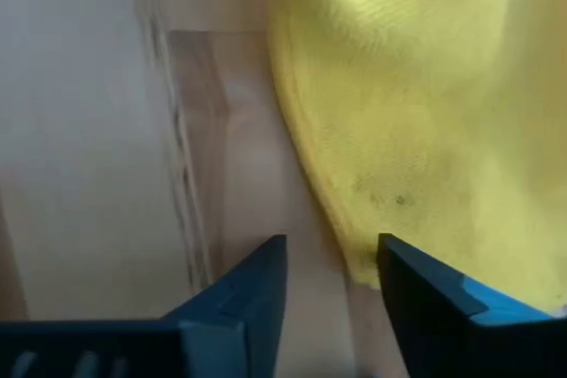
Wrist-cam up/down from the gripper's centerline toward the yellow towel at (457, 104) = up
the yellow towel at (457, 104) side-to-side offset from the fingertips (mm; positive means right) = +46
remaining stroke from the gripper tips to the yellow towel at (457, 104) (mm) = 29
